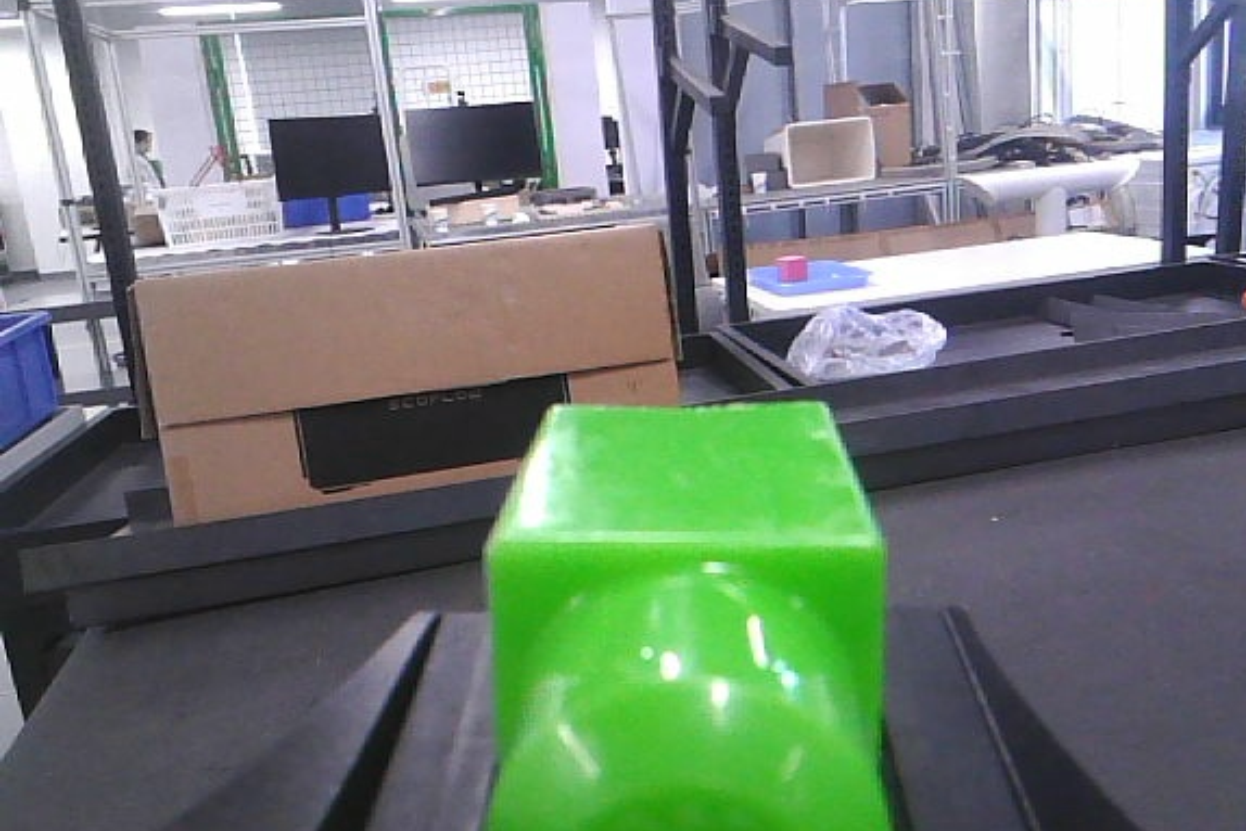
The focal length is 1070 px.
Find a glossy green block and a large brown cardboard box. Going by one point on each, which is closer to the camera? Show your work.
Glossy green block: at (687, 554), depth: about 8.5 cm
Large brown cardboard box: at (350, 378), depth: about 93.3 cm
Comparison: 8.5 < 93.3
Answer: glossy green block
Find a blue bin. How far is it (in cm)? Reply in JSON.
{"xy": [40, 380], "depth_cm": 161.7}
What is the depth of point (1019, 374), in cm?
132.4
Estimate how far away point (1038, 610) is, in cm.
79.4
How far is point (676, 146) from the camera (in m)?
1.904
